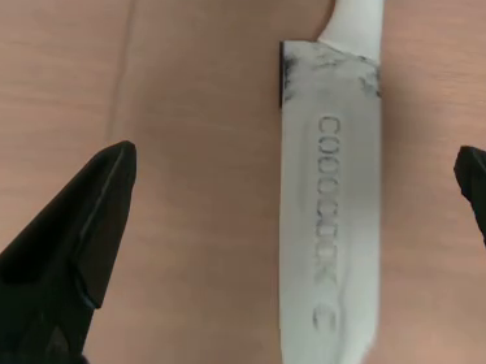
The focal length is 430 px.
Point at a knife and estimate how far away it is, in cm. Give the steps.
Location: (329, 211)
Endpoints: (283, 160), (380, 164)
Span in pixels = √((380 - 283)² + (164 - 160)²) = 97 px
True span ≈ 4.4 cm
Depth = focal length · true span / span in pixels = 430 · 4.4 / 97 = 19.5 cm
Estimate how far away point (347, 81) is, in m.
0.198
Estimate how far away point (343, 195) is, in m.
0.188
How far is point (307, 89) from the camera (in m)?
0.201
